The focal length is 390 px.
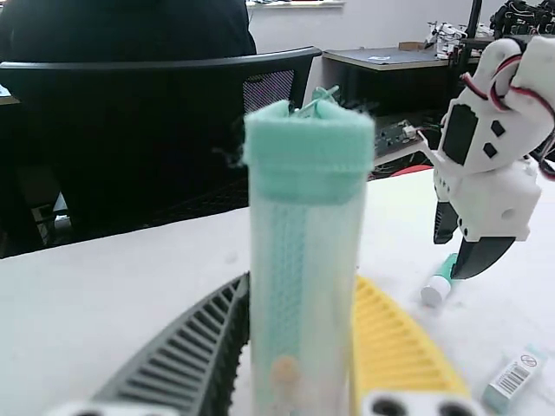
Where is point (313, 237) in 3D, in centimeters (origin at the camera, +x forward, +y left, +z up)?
(10.1, -0.9, -0.8)

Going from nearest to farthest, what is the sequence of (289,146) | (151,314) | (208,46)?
(289,146), (151,314), (208,46)

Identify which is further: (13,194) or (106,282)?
(13,194)

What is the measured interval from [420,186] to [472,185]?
343 mm

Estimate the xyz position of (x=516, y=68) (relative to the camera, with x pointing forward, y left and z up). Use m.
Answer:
(0.233, -0.142, 0.083)

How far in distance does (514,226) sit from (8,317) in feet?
1.472

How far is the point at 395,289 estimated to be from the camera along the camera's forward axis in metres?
0.395

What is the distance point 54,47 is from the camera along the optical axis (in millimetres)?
684

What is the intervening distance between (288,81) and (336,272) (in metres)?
0.640

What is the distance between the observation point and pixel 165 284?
0.416 m

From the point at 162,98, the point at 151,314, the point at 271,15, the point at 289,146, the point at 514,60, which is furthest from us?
the point at 271,15

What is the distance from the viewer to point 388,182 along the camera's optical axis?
627 millimetres

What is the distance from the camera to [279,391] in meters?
0.118

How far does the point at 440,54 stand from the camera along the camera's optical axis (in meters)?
2.257

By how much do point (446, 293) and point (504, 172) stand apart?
152 millimetres

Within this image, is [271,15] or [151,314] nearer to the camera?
[151,314]

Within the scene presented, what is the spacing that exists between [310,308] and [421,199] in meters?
0.505

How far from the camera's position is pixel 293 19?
2478 mm

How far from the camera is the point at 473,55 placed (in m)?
2.155

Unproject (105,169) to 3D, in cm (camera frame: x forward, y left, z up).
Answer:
(65.3, 28.6, 6.4)

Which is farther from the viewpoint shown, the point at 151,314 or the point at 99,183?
the point at 99,183

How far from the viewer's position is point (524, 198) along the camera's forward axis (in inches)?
10.26

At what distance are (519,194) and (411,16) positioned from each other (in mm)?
2836
